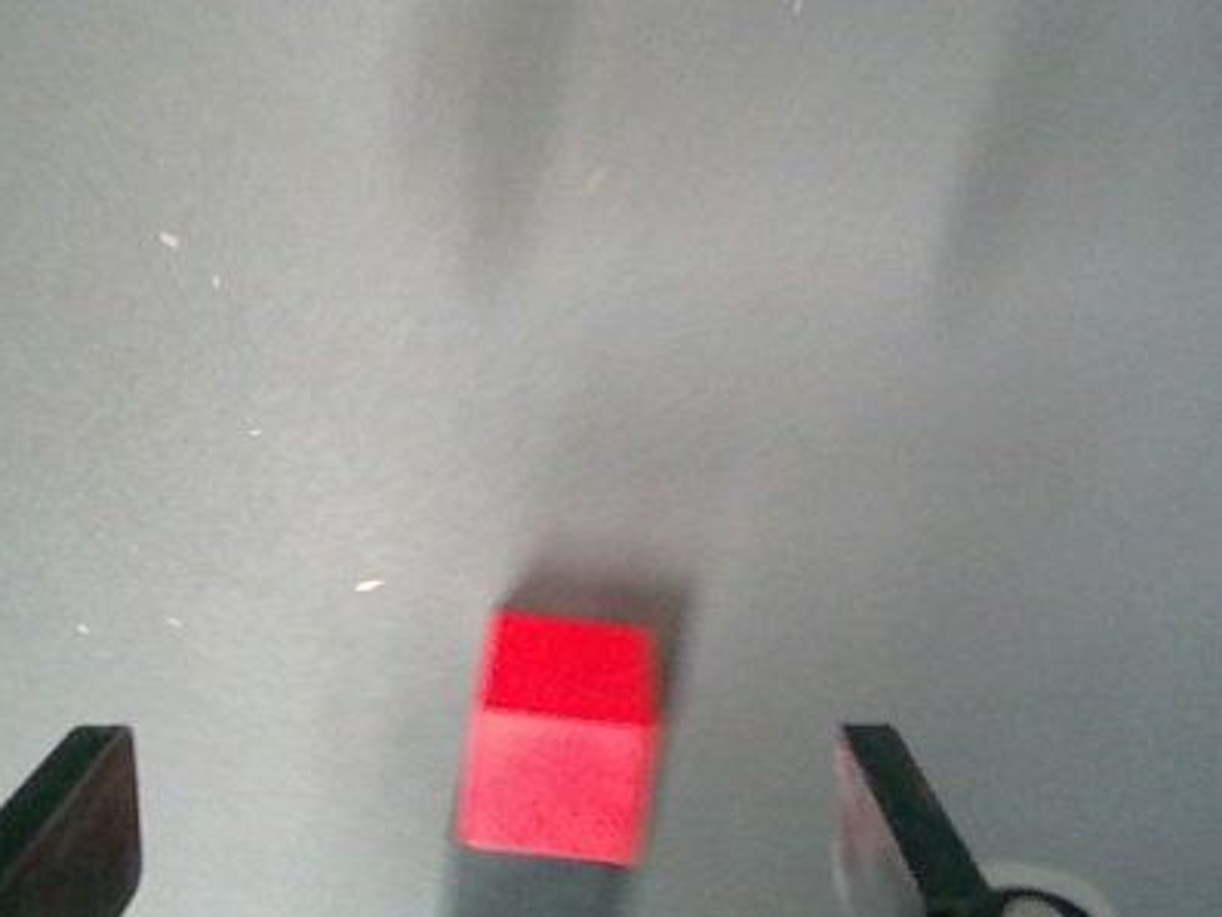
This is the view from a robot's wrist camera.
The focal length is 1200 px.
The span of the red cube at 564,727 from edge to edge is 4 centimetres.
